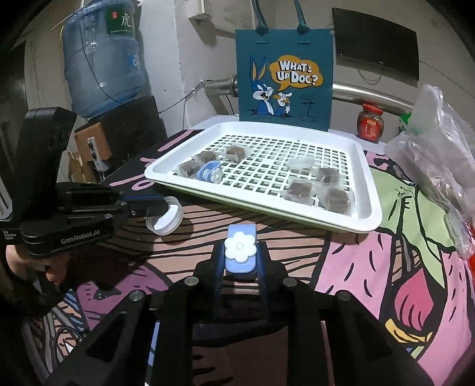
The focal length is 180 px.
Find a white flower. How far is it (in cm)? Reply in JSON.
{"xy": [240, 246], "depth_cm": 11.7}
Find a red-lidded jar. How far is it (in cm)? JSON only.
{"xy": [370, 119], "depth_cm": 36.3}
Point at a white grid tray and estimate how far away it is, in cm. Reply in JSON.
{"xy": [251, 184], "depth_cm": 24.3}
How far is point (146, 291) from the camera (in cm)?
14.1
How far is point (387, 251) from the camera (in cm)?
14.6
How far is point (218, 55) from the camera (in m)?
0.569
